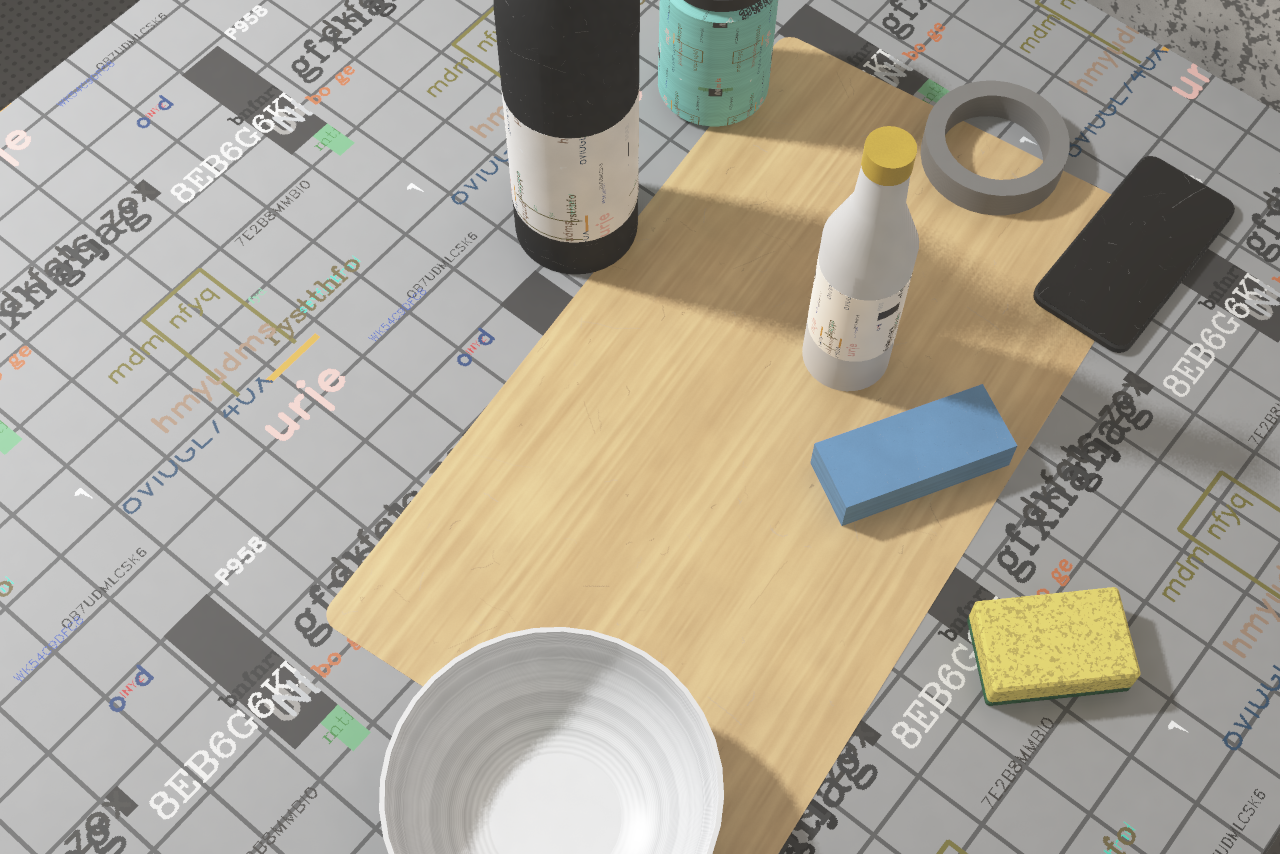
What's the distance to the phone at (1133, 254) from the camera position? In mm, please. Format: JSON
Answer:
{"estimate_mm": 1222}
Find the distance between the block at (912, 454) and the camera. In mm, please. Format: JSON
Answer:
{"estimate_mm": 1124}
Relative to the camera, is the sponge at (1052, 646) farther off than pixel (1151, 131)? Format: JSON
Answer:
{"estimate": false}
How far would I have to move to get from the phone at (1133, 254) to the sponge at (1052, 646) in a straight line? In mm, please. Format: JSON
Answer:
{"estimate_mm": 317}
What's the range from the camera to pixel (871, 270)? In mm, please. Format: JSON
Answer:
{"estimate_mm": 1051}
